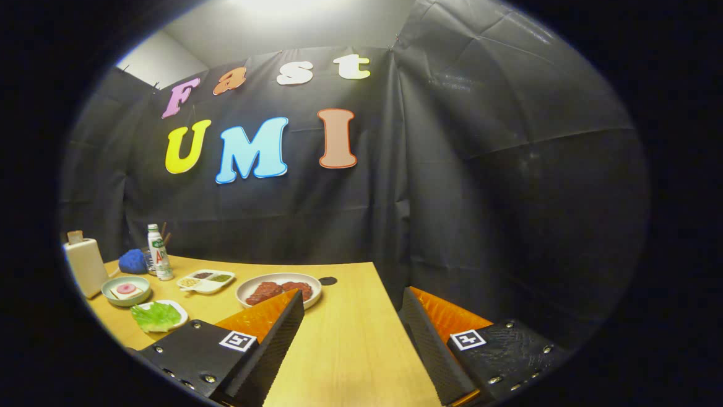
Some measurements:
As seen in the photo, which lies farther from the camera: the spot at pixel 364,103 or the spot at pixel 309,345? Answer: the spot at pixel 364,103
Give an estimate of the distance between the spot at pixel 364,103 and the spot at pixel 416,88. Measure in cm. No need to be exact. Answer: 21 centimetres
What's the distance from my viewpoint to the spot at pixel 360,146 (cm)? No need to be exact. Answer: 68 centimetres
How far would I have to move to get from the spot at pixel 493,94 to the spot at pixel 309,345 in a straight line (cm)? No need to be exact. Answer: 85 centimetres
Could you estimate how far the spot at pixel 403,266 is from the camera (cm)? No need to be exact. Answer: 67 centimetres
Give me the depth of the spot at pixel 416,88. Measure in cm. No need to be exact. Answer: 56 centimetres
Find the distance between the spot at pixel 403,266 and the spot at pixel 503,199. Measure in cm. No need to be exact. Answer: 42 centimetres
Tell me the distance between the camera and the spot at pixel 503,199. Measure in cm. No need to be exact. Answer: 47 centimetres
